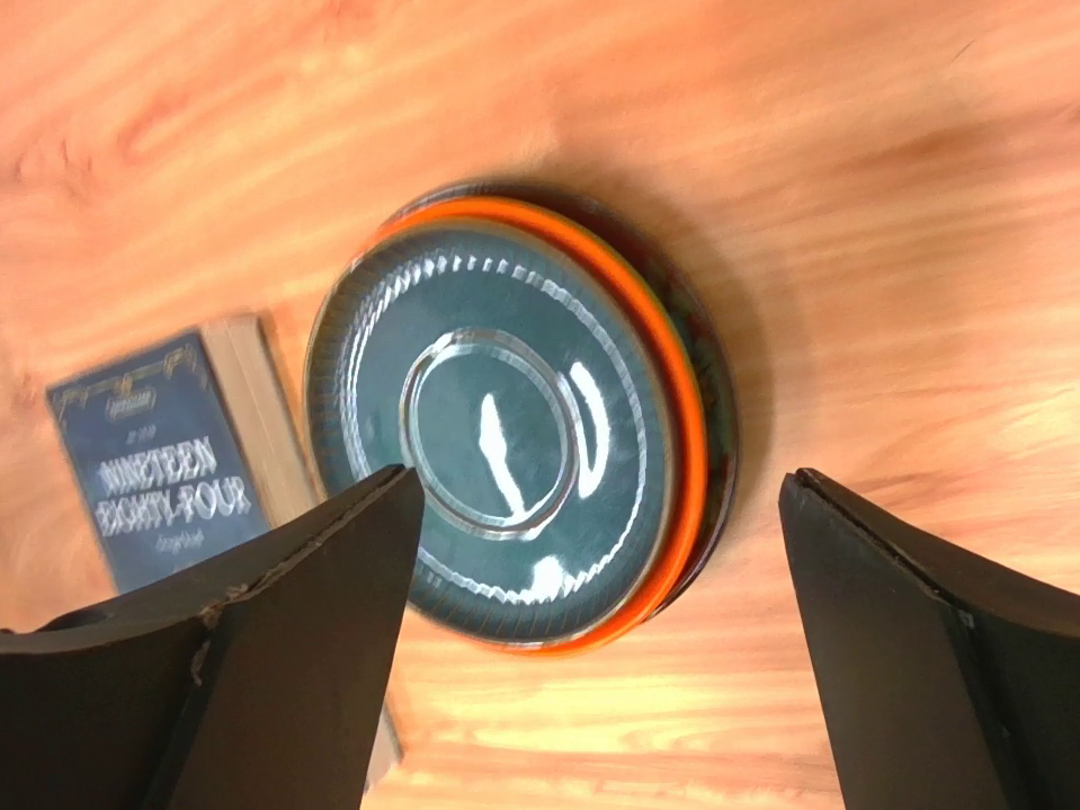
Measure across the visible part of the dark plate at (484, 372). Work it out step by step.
Actual span ≈ 13.6 cm
Edge pixels: (365, 254), (625, 601)
Span in pixels = sqrt((625 - 365)^2 + (601 - 254)^2) = 434 px
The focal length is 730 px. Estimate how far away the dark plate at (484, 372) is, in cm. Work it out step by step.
Distance from the camera = focal length * actual span / span in pixels = 730 * 13.6 / 434 = 22.9 cm
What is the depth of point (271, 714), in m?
0.086
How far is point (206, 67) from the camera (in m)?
0.288
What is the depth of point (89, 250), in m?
0.343
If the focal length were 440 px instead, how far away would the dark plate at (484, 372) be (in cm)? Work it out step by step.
Distance from the camera = focal length * actual span / span in pixels = 440 * 13.6 / 434 = 13.8 cm
